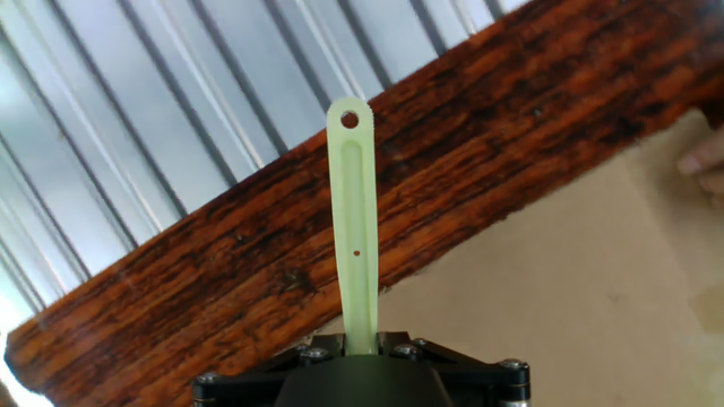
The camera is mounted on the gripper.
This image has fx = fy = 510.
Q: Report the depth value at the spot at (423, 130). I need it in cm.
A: About 33 cm
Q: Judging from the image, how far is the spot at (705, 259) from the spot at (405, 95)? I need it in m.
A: About 0.22 m
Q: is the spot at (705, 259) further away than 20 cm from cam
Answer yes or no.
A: Yes
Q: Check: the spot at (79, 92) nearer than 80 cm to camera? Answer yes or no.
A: Yes
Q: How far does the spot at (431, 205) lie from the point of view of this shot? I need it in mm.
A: About 335 mm
